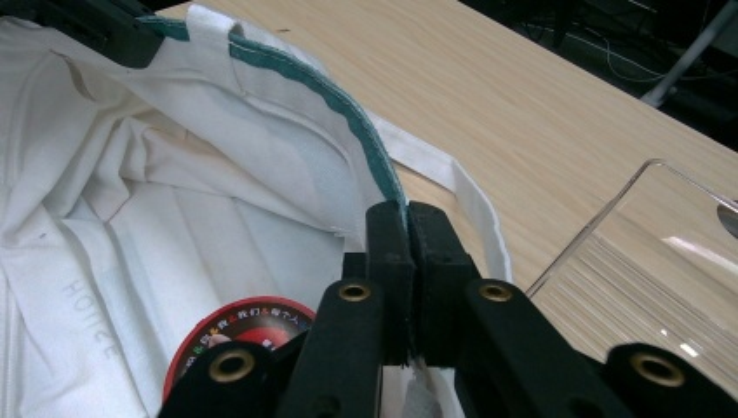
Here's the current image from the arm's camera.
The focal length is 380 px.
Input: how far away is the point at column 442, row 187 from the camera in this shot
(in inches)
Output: 11.6 in.
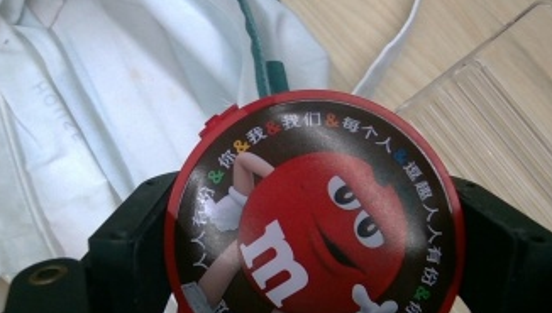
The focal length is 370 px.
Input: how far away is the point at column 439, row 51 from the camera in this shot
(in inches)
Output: 11.9 in.
